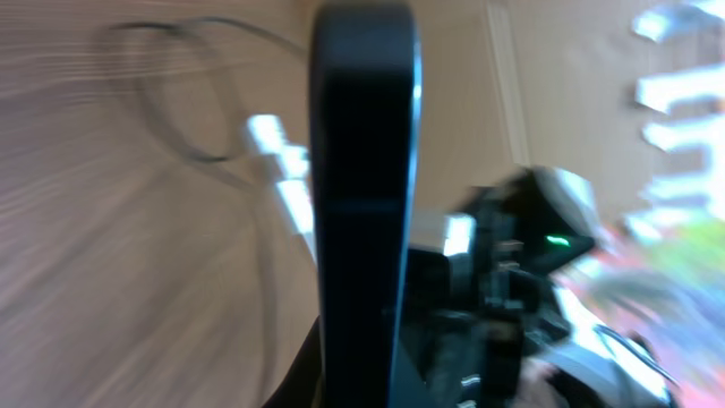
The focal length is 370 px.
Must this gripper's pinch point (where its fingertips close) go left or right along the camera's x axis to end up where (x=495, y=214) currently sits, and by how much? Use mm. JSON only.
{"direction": "right", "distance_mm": 90}

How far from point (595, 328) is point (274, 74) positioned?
2.126ft

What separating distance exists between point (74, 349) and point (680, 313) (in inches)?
54.59

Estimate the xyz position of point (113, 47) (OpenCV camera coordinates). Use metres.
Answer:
(-0.254, -0.160, 0.371)

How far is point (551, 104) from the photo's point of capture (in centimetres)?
85.5

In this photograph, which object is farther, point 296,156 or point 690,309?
point 690,309

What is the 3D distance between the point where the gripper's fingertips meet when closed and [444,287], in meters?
0.113

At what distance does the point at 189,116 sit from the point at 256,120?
0.121 m

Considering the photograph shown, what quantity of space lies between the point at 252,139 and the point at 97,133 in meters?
0.258

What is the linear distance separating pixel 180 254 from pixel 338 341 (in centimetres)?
38.6

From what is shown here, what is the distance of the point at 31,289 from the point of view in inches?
10.19

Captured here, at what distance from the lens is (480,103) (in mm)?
879

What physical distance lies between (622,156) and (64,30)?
105.3 cm

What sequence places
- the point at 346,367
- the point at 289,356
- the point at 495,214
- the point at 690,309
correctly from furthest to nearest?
the point at 690,309 → the point at 289,356 → the point at 495,214 → the point at 346,367

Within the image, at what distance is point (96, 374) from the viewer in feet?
0.940

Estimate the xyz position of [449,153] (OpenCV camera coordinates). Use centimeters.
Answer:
(21.9, -13.0, 94.3)

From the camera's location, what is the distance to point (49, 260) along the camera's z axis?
274 millimetres

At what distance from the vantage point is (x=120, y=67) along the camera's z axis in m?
0.373

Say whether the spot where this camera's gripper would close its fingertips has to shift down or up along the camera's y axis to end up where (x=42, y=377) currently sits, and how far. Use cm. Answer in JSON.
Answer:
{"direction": "down", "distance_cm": 8.7}

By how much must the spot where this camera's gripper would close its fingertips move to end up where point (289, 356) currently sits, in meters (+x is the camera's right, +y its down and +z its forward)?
(-0.109, 0.191, 0.448)

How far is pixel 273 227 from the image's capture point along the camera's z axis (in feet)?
1.906

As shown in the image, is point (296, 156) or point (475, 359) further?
point (296, 156)

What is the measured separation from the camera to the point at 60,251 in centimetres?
28.3

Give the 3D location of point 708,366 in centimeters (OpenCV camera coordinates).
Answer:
(105.2, 49.4, 111.5)

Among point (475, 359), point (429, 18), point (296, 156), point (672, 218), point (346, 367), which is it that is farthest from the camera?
point (672, 218)

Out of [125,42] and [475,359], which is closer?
[475,359]

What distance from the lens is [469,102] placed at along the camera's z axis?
2.891ft
